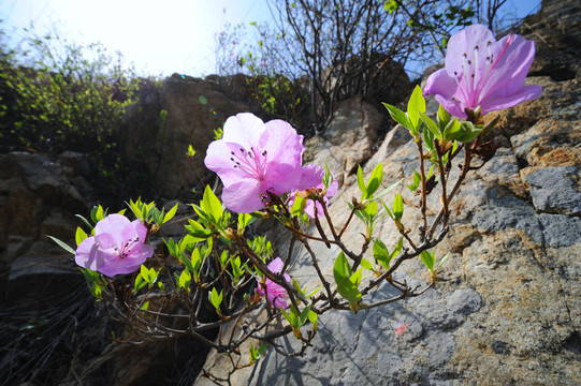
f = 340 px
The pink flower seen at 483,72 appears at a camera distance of 136 millimetres.
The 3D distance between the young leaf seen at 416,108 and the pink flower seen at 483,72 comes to 29 millimetres.
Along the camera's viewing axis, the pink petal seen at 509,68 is 136 millimetres out.
